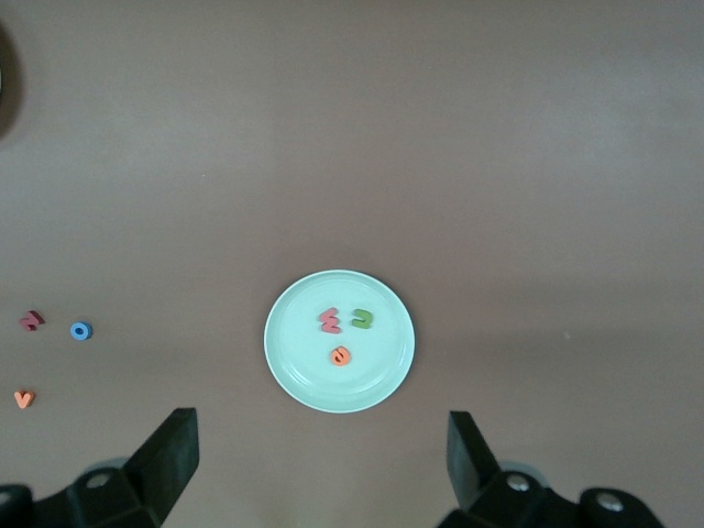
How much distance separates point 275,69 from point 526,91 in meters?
0.315

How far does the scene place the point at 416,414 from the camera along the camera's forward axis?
60.2 cm

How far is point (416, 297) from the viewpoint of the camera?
1.884 feet

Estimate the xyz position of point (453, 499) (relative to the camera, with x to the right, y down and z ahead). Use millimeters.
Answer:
(146, 345, 622)

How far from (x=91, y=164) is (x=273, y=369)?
1.182 ft

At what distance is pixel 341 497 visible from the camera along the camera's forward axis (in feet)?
2.057

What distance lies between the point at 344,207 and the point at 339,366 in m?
0.219

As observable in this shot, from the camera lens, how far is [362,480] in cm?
62.1

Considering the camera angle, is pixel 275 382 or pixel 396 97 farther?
pixel 275 382

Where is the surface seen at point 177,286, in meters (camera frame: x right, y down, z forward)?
(-0.242, 0.028, 0.579)

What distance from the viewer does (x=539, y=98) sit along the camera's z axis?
529mm

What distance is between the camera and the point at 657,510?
614mm

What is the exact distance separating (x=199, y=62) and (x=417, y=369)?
0.492m

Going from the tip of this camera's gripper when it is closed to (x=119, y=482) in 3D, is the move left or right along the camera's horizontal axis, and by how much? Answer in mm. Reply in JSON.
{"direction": "left", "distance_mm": 48}

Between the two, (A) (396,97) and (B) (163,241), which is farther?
(B) (163,241)

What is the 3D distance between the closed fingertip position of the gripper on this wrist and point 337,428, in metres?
0.478

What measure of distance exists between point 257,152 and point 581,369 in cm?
52.7

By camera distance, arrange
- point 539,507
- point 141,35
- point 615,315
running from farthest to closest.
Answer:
1. point 615,315
2. point 141,35
3. point 539,507

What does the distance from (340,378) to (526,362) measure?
25.8 centimetres

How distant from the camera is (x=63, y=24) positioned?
0.527m

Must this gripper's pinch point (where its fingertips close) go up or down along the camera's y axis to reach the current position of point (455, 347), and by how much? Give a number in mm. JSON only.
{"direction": "down", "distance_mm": 52}

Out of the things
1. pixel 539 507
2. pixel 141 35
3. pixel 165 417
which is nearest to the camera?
pixel 539 507

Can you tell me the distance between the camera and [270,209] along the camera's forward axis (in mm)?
559

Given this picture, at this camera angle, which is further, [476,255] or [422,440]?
[422,440]

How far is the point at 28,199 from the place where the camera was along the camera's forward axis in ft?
1.849

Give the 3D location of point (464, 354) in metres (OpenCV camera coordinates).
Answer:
(0.151, 0.123, 0.586)

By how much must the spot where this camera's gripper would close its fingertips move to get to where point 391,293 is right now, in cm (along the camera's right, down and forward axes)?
(5.7, -2.4, 38.5)
